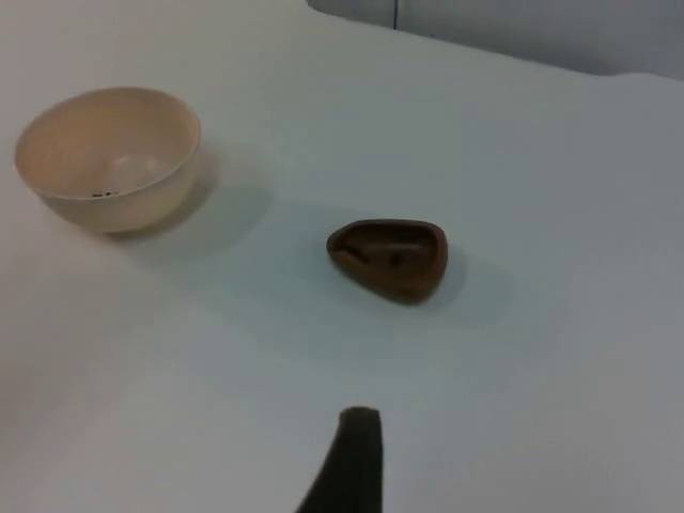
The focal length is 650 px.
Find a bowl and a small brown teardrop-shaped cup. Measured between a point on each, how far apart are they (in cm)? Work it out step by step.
Bowl: pixel (108, 157), depth ≈ 59.3 cm
Small brown teardrop-shaped cup: pixel (395, 257), depth ≈ 51.6 cm
Gap in the image plane ≈ 27.0 cm
Depth gap = 59.3 − 51.6 = 7.7 cm
Straight-line distance = √(gap in the image plane² + depth gap²) = √(27.0² + 7.7²) = 28.1 cm
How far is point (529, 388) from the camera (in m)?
0.44
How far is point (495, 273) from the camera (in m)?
0.51
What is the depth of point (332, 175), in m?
0.59
